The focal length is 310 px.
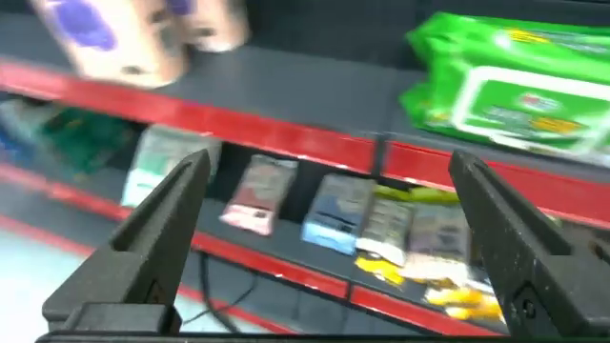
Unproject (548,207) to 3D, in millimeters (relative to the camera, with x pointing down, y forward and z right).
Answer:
(33, 292, 233)

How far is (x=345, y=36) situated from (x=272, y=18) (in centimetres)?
13.3

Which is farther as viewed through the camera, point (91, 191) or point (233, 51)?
point (91, 191)

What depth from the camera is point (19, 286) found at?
1180mm

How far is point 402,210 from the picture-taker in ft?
2.312

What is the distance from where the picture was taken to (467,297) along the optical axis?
1.820 feet

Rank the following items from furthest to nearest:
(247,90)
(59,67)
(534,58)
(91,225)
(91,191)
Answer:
(91,225) > (91,191) > (59,67) > (247,90) > (534,58)

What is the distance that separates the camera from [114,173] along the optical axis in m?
0.887

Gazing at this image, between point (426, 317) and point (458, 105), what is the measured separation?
0.473 m

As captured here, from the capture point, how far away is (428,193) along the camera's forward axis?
2.292ft

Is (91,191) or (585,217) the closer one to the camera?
(585,217)

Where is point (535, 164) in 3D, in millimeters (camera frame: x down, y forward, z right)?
(-8, 284, 214)

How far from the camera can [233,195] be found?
0.801 meters

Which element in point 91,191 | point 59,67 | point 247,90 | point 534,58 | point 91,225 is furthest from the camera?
point 91,225

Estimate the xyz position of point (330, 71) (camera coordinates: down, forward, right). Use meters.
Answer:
(-0.134, 0.415, 0.038)

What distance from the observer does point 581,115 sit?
0.243 m

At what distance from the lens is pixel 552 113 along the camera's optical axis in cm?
25.1

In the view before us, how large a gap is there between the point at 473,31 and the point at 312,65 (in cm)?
21.8

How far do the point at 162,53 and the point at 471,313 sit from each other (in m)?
0.645

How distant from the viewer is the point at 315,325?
0.958m

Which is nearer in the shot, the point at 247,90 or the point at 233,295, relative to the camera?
the point at 247,90

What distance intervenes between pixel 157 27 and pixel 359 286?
56.6 centimetres

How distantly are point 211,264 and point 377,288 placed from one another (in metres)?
0.652
